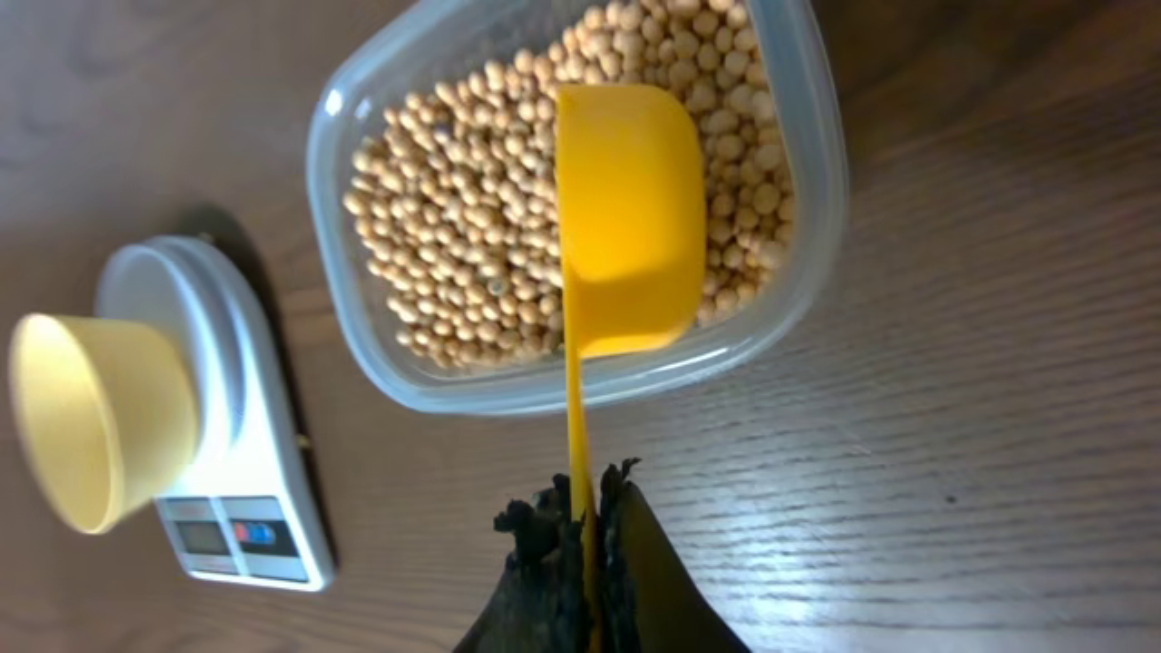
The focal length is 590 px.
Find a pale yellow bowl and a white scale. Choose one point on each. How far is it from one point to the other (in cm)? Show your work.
Pale yellow bowl: pixel (102, 392), depth ≈ 27.8 cm
White scale: pixel (240, 516), depth ≈ 35.4 cm
Offset across the image ≈ 8.7 cm
Depth offset = 35.4 − 27.8 = 7.6 cm
Straight-line distance = √(offset across the image² + depth offset²) = √(8.7² + 7.6²) = 11.6 cm
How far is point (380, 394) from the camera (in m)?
0.306
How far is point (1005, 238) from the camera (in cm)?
16.7
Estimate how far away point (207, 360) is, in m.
0.314
